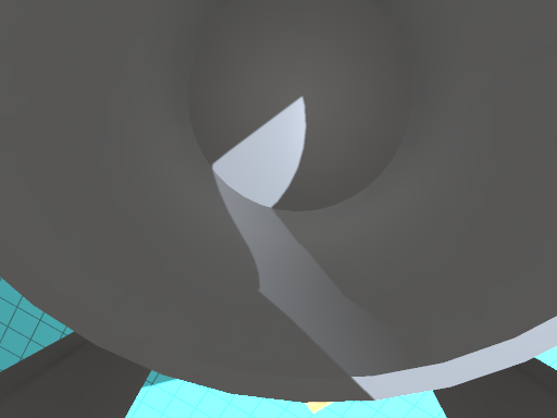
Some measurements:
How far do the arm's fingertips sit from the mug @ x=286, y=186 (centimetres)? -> 3.8 cm from the fingertips.
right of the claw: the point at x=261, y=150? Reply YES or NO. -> NO
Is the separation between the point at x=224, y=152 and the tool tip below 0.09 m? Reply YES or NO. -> YES
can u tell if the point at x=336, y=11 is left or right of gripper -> The answer is right.
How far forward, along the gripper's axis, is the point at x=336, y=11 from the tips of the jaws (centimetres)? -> 0.6 cm in the pointing direction.
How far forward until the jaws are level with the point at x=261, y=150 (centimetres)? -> Around 0.8 cm to go.
